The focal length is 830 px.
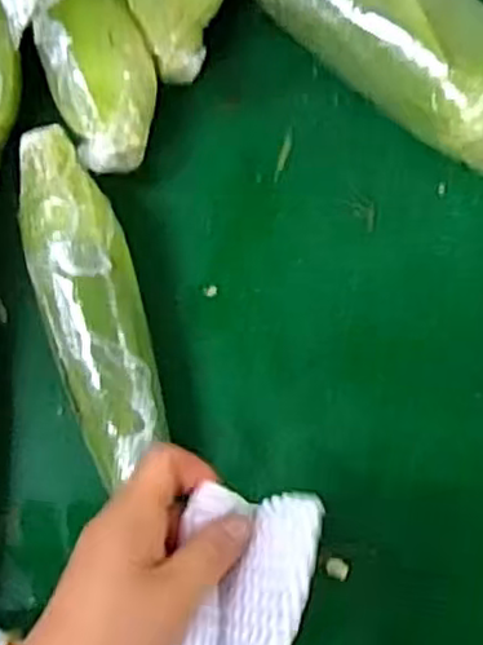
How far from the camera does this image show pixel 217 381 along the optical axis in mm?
540

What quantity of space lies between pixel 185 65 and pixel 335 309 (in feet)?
0.566

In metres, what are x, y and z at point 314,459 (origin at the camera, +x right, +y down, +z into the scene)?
(0.047, 0.088, 0.539)

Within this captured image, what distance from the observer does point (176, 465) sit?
1.217 feet

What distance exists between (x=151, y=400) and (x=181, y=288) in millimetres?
84

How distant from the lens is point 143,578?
0.342 m

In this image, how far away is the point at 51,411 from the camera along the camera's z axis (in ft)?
1.794

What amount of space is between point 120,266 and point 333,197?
14.7 cm

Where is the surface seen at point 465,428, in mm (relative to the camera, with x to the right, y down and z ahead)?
(141, 69, 551)

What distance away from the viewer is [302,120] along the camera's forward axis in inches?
22.49

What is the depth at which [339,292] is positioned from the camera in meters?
0.551

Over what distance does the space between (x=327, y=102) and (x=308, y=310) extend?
0.429ft

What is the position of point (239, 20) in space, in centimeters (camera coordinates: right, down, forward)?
(-0.5, -18.1, 56.3)

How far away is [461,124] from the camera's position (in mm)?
520

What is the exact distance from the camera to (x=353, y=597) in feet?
1.711

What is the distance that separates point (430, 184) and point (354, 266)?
0.069 metres

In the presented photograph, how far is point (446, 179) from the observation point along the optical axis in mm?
568

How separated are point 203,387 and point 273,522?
0.177m
